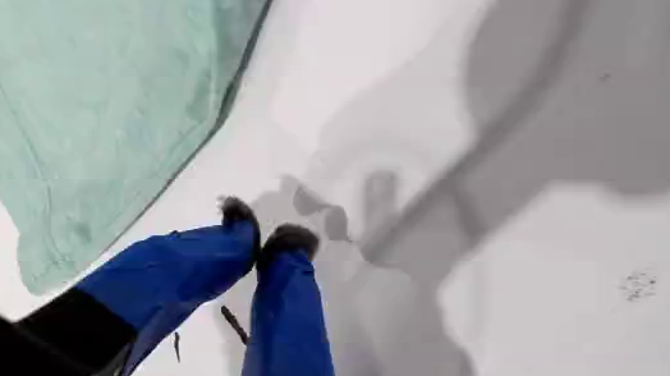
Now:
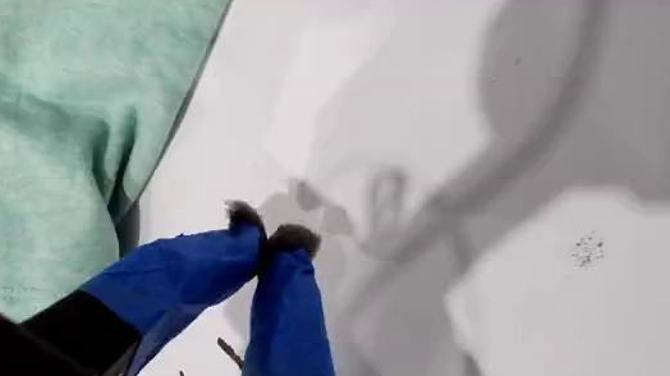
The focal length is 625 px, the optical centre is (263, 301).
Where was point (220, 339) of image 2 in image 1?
[224, 307]
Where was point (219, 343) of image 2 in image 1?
[223, 311]
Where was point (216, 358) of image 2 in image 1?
[218, 329]
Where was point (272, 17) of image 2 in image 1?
out of view
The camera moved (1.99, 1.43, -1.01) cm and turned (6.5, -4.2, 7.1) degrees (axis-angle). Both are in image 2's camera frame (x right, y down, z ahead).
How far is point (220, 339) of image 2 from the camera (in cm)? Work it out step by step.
Match in image 1: (224, 307)
Lens distortion: small
Corrected for the turn = (224, 307) rotated by (-6.5, 4.2, -7.1) degrees = (275, 380)
Disparity in x = 275 - 220 = 55 px
Pixels from centre = 275 - 263 = 12 px
Depth = (focal length × move right - pixels from centre × move ahead) / disparity = (625 × 1.99 - 12 × (-1.01)) / 55 = (1243.75 - (-12.12)) / 55 = 1255.87 / 55 = 22.8 cm
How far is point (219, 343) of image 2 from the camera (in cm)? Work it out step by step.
Match in image 1: (223, 311)
Lens distortion: small
Corrected for the turn = (223, 311) rotated by (-6.5, 4.2, -7.1) degrees = (275, 384)
Disparity in x = 275 - 219 = 56 px
Pixels from centre = 275 - 263 = 12 px
Depth = (focal length × move right - pixels from centre × move ahead) / disparity = (625 × 1.99 - 12 × (-1.01)) / 56 = (1243.75 - (-12.12)) / 56 = 1255.87 / 56 = 22.4 cm
